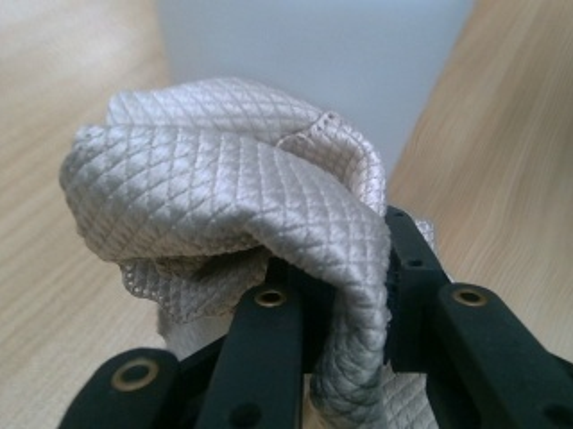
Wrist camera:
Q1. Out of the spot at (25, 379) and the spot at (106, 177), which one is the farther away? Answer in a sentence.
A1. The spot at (25, 379) is the more distant one.

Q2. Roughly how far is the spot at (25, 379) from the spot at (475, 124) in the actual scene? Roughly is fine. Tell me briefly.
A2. Around 24 cm.

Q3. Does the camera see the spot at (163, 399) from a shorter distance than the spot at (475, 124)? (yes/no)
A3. Yes

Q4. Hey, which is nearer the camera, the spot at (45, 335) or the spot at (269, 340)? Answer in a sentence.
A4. That's the spot at (269, 340).

